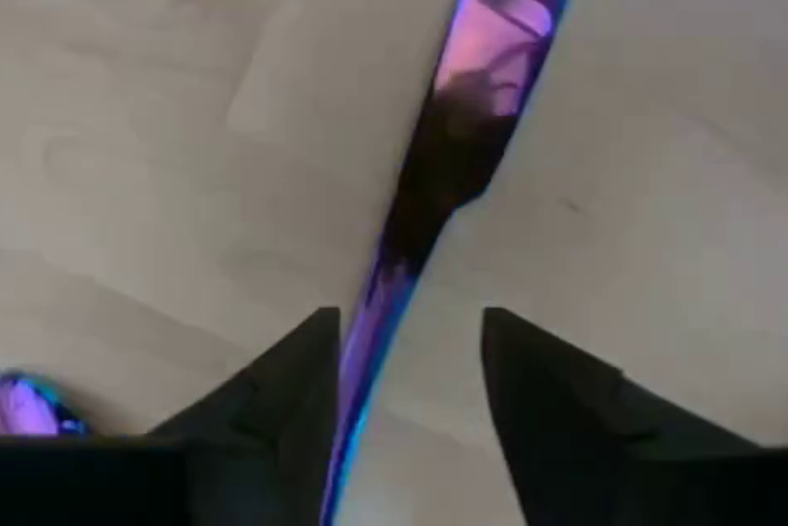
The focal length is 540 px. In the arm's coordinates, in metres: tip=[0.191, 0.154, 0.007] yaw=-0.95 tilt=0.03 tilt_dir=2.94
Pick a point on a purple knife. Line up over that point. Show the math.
Purple knife: at (466, 128)
Going straight down, the gripper lands at: (409, 294)
Error right in the picture ~ 0.011 m
Error up in the picture ~ 0.038 m
Picture right, in the arm's axes = (cos(yaw), sin(yaw)) = (cos(-0.95), sin(-0.95)) = (0.582, -0.813)
Picture up, in the arm's axes = (-sin(yaw), cos(yaw)) = (0.813, 0.582)
Move = error right * picture right + error up * picture up = 0.011 * (0.582, -0.813) + 0.038 * (0.813, 0.582) = (0.037, 0.013) m
Target = tip + move = (0.191, 0.154) + (0.037, 0.013) = (0.228, 0.167) m
Length of the move = sqrt(0.037**2 + 0.013**2) = 0.039 m
Lined up before moving (within 0.02 m)? 0.039 >= 0.02, so no
